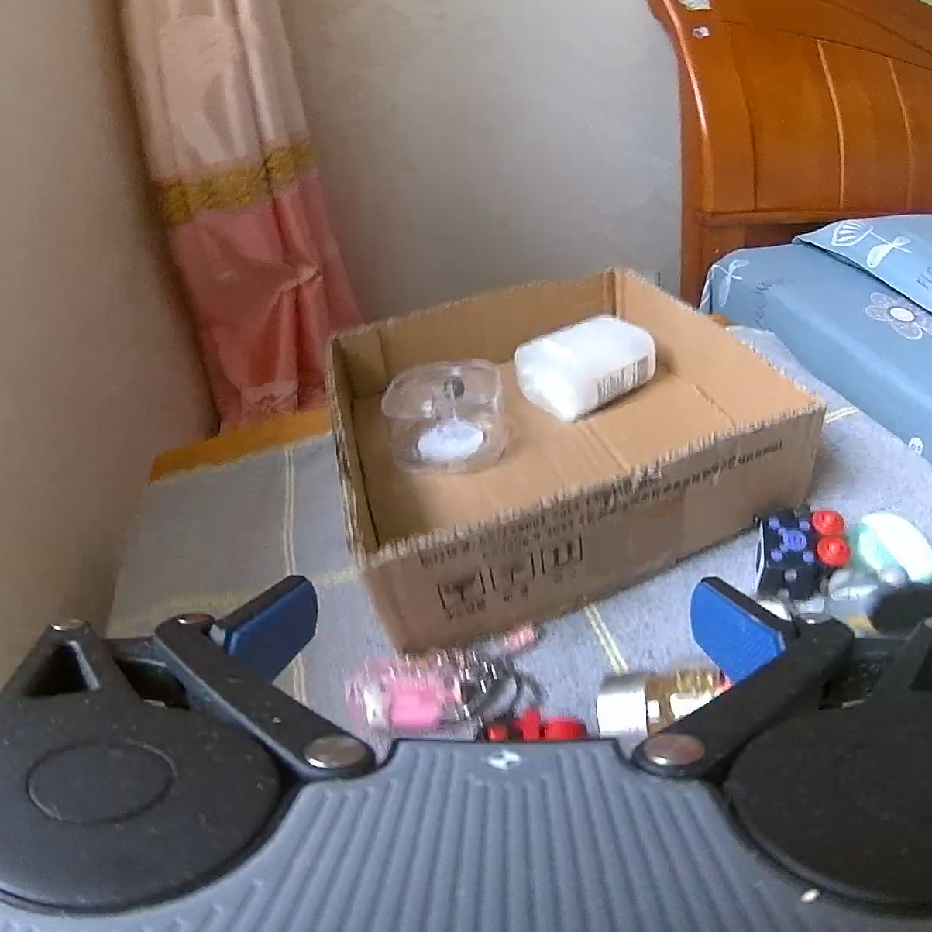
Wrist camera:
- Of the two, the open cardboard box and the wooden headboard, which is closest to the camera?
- Pretty sure it's the open cardboard box.
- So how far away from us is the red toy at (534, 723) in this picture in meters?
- Maybe 0.216 m.
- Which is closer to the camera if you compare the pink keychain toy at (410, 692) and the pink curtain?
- the pink keychain toy
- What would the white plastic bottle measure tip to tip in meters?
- Estimated 0.104 m.
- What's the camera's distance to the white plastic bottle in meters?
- The camera is 0.388 m from the white plastic bottle.
